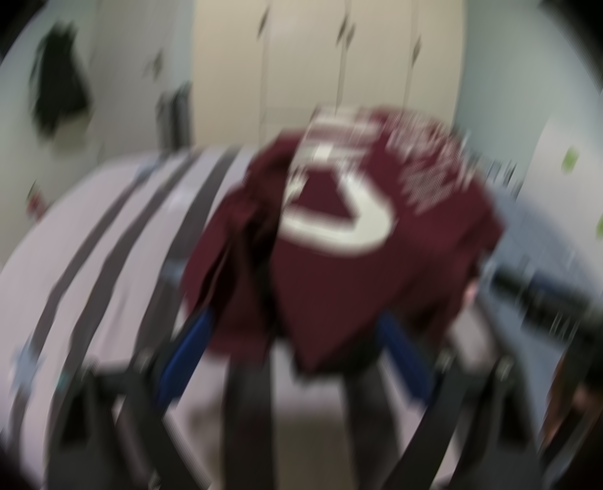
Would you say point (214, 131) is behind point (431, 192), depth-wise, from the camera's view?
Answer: Yes.
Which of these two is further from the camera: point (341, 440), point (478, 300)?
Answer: point (478, 300)
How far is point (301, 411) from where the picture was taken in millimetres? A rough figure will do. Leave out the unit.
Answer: 152
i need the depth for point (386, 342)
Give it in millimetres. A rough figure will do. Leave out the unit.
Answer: 99
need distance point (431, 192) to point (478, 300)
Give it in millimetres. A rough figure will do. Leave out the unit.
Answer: 219
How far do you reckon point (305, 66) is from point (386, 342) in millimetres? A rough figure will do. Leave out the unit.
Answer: 1274
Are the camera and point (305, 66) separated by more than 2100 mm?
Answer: No.
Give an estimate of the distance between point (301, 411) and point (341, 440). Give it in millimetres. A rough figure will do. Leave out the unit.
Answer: 41
